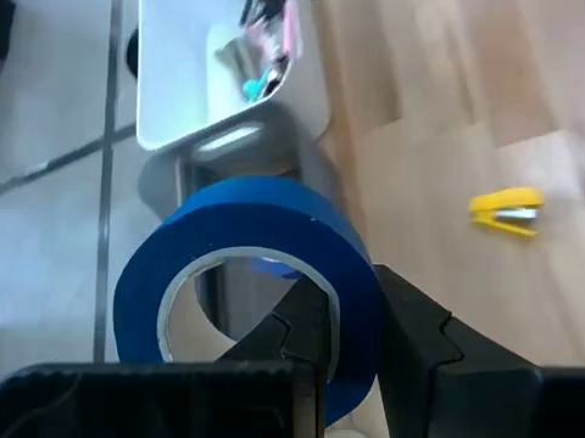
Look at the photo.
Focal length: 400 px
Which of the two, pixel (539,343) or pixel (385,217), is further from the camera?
Pixel (385,217) is further.
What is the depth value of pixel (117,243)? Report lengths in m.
Around 1.805 m.
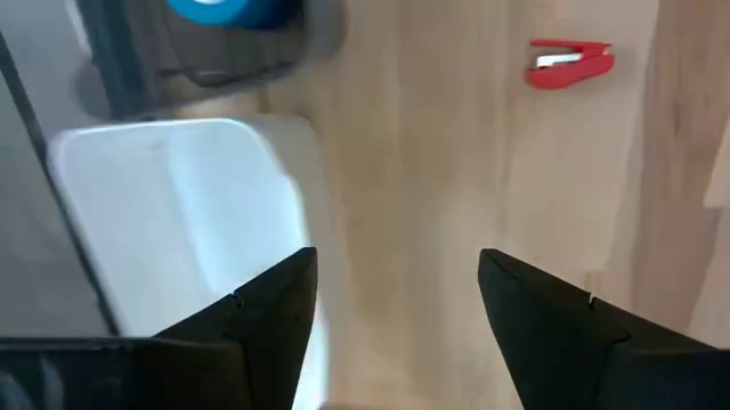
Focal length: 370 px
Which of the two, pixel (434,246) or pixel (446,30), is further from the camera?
Pixel (434,246) is further.
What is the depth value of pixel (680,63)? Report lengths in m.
Around 0.194 m.
